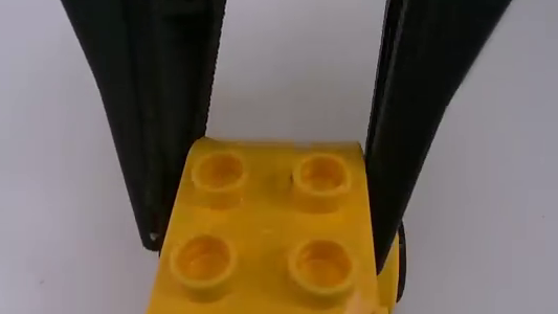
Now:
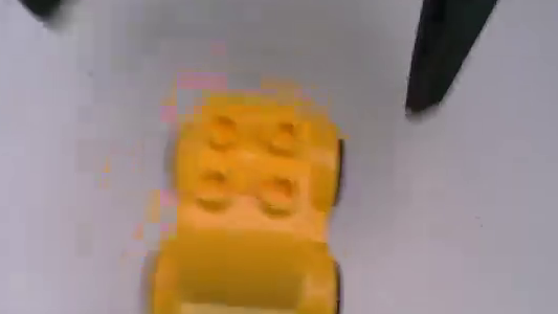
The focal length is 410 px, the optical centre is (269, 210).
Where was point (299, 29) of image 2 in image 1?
[309, 102]
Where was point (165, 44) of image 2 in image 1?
hidden
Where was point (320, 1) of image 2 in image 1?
[328, 73]
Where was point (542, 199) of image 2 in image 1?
out of view
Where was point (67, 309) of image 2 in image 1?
out of view
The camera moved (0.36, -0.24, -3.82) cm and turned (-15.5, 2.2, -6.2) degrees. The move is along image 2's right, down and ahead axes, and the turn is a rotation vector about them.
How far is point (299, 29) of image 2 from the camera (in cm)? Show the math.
Same point in image 1: (309, 102)
Lens distortion: small
Corrected for the turn = (309, 102) rotated by (15.5, -2.2, 6.2) degrees = (316, -23)
Parallax in y = -23 - 29 = -52 px
Pixels from centre = -23 - 210 = -233 px
Depth = (focal length × move down - pixels from centre × move ahead) / parallax = (410 × (-0.24) - (-233) × (-3.82)) / (-52) = (-98.4 - 890.06) / (-52) = -988.46 / (-52) = 19.0 cm
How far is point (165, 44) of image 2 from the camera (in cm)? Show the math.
Same point in image 1: hidden, so can't triangulate
Estimated depth ≈ 18.5 cm
